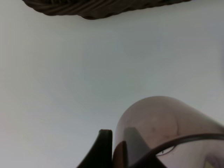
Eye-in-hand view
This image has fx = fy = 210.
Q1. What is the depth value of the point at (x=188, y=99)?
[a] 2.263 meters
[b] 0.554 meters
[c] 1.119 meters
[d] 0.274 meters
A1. [d] 0.274 meters

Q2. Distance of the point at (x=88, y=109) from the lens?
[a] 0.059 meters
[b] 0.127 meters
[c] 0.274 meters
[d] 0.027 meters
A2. [c] 0.274 meters

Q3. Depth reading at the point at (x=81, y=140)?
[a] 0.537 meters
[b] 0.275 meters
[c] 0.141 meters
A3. [b] 0.275 meters

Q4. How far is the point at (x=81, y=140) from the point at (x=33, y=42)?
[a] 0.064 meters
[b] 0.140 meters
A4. [b] 0.140 meters

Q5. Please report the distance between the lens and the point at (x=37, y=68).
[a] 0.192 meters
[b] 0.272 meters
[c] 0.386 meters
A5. [b] 0.272 meters

